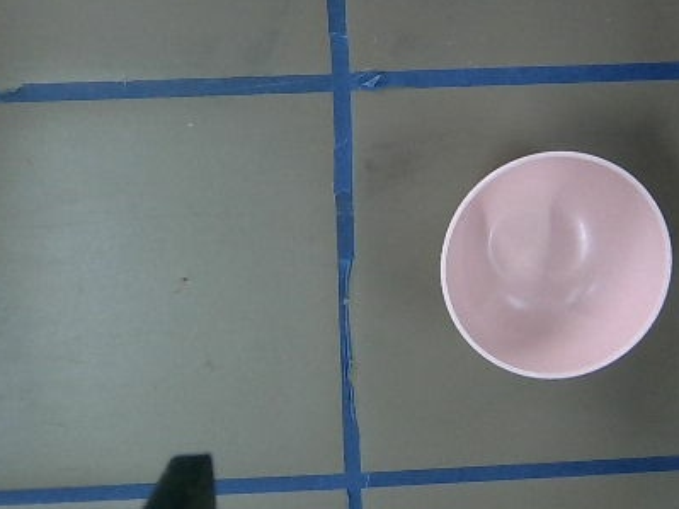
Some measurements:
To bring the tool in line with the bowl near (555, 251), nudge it right.
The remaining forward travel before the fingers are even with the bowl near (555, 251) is 29 centimeters.
